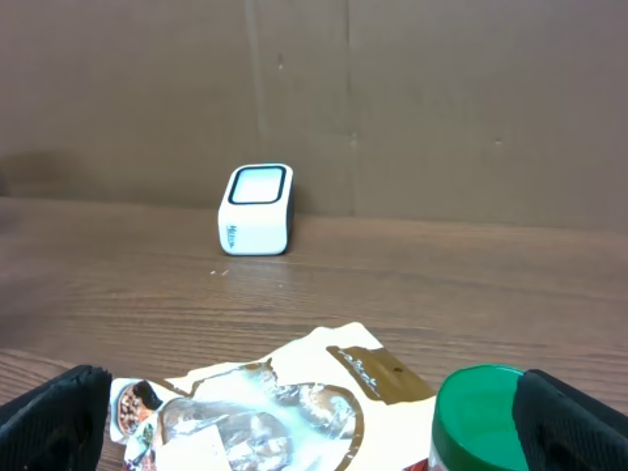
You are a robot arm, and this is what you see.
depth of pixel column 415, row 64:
54.9 centimetres
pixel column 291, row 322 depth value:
42.4 centimetres
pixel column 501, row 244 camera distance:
54.2 centimetres
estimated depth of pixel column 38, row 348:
41.2 centimetres
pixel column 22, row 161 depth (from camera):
86.7 centimetres
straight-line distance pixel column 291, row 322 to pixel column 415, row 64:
36.7 centimetres
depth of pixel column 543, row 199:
56.7 centimetres
